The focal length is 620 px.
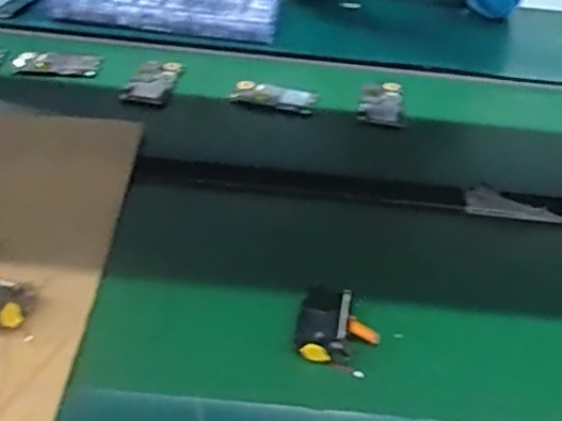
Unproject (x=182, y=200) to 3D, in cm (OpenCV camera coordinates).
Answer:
(-12.3, -1.2, 78.2)

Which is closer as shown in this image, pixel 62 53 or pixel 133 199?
pixel 133 199

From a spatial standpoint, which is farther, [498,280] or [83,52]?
[83,52]

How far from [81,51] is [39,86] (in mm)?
113

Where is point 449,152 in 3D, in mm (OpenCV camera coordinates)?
(254, -87, 929)

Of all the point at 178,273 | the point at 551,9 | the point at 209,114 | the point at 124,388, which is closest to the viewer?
the point at 124,388

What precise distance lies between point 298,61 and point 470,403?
64.5 centimetres

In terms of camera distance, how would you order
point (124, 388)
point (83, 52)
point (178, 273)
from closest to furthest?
point (124, 388) → point (178, 273) → point (83, 52)

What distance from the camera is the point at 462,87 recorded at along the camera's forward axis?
1.003 m

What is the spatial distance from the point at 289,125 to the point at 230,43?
0.251 metres

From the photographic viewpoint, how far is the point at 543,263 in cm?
75.4

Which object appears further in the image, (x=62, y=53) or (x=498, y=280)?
(x=62, y=53)

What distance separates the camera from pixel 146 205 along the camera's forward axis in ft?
2.535

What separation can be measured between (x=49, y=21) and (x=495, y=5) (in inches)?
32.41

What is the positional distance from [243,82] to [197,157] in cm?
18.2

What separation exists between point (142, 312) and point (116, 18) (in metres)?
0.639

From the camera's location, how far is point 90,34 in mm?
1061

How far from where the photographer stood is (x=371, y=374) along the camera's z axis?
591 mm

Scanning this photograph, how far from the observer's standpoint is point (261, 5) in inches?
42.53

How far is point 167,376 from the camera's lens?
576 mm

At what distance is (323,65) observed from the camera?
1.023 metres

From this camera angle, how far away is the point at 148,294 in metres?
0.638

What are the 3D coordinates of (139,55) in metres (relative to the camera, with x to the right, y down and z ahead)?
(-0.231, -0.252, 1.011)
